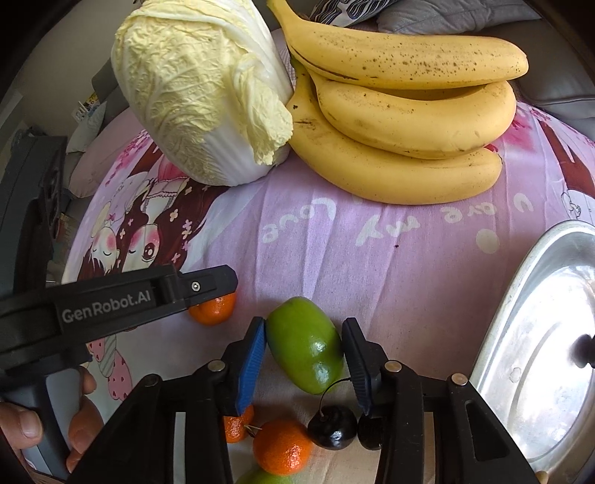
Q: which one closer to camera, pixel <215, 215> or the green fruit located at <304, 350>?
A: the green fruit located at <304, 350>
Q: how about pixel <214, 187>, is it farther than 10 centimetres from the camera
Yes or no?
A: yes
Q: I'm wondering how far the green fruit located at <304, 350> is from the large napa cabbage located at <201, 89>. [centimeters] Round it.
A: around 14 centimetres
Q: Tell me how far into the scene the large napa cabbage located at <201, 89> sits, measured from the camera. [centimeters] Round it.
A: around 8 centimetres
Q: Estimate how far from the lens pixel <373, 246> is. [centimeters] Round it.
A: around 14 centimetres
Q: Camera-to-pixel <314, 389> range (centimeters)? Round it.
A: around 10 centimetres
